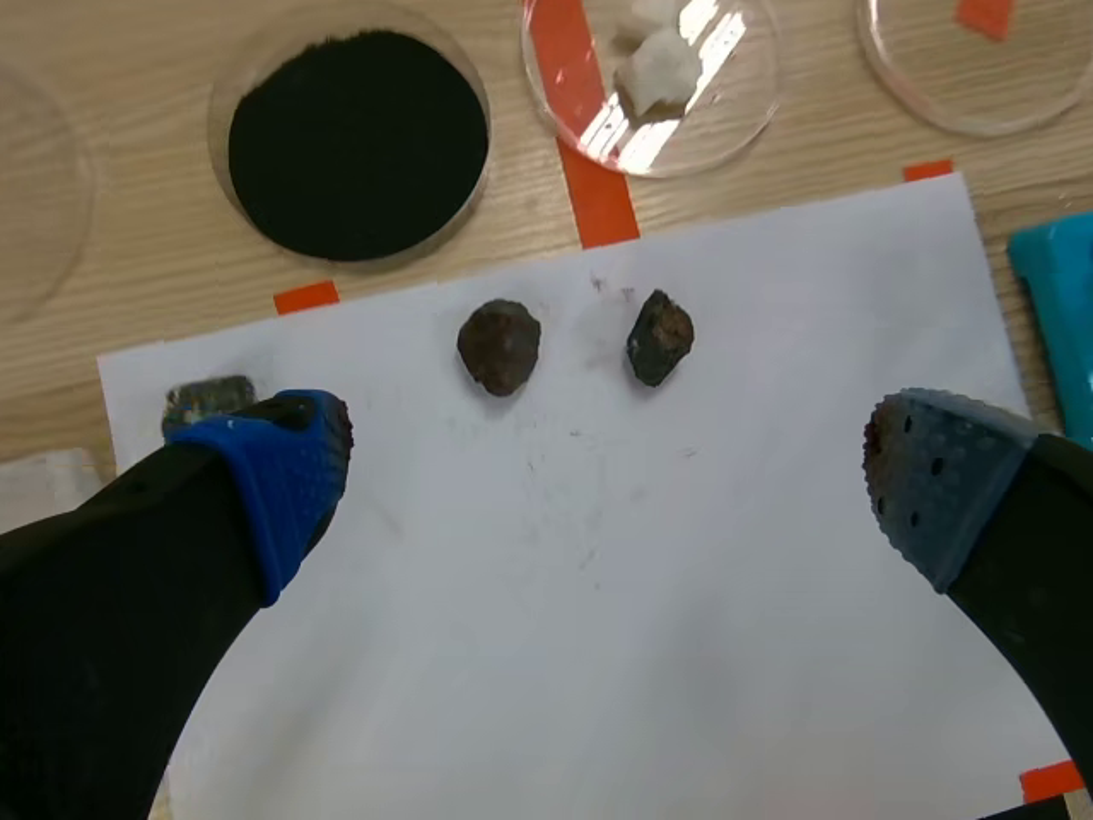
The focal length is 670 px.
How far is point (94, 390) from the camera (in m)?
0.210
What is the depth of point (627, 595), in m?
0.213
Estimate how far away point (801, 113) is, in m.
0.232
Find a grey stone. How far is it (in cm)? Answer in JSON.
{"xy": [205, 402], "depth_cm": 19.3}
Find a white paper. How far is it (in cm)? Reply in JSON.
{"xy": [600, 648], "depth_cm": 21.1}
